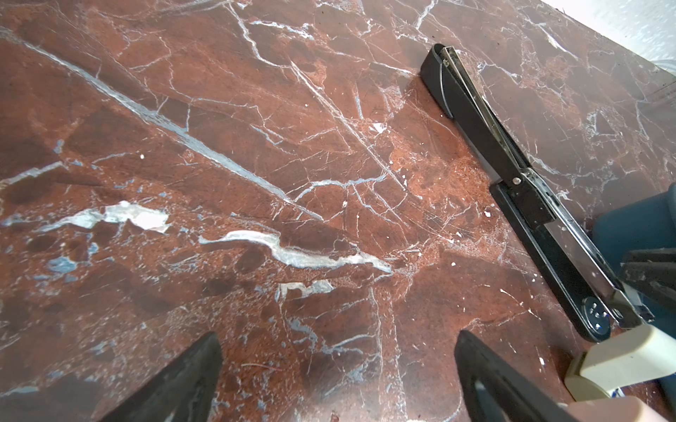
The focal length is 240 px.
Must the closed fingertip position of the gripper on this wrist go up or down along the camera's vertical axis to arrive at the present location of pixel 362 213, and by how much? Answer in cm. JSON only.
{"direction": "up", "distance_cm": 4.8}

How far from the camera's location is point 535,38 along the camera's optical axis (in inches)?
14.30

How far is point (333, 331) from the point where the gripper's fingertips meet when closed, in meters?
0.058

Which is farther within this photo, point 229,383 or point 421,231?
point 421,231

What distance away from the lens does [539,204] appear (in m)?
0.204

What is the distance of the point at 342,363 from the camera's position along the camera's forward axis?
0.472 feet

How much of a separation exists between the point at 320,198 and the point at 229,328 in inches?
3.69

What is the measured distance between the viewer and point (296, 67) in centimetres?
20.5

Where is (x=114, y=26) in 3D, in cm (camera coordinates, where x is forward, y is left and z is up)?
(16.8, 15.8, 12.2)

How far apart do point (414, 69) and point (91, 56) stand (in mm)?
266

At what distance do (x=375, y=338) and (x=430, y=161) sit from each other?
0.486ft

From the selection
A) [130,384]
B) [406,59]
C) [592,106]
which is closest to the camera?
[130,384]

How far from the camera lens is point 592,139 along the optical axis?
31.9cm

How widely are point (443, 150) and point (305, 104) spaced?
134 mm

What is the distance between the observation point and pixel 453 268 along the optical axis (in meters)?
0.189

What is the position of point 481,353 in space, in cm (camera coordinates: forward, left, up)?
(7.8, -4.7, -4.4)

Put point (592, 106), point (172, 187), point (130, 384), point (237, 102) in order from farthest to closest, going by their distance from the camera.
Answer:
point (592, 106) → point (237, 102) → point (172, 187) → point (130, 384)

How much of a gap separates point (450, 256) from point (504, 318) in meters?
0.062

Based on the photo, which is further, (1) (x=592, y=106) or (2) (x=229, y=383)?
(1) (x=592, y=106)

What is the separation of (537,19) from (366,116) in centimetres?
41.0

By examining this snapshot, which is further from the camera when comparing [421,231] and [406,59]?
[406,59]

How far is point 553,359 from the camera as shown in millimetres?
190

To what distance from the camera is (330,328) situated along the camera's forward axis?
5.82 inches

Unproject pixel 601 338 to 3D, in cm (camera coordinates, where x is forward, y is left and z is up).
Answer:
(20.1, -22.4, -10.2)

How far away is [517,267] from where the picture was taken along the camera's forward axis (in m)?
0.209

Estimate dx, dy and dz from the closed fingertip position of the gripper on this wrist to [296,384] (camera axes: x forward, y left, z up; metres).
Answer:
(0.039, 0.022, -0.041)

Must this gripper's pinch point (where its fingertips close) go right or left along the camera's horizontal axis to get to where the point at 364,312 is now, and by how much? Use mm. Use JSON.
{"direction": "right", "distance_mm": 19}
